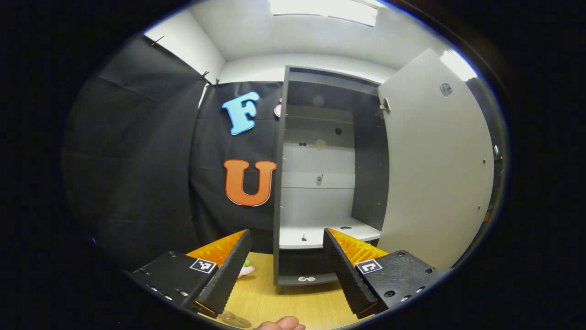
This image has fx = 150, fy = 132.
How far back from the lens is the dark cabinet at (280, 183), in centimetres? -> about 31.8 centimetres
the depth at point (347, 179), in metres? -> about 0.610 metres
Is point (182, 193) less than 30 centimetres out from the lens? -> no
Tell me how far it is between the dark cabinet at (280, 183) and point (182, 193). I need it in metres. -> about 0.695 metres
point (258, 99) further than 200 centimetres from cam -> no
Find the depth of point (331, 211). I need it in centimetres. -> about 59.8 centimetres
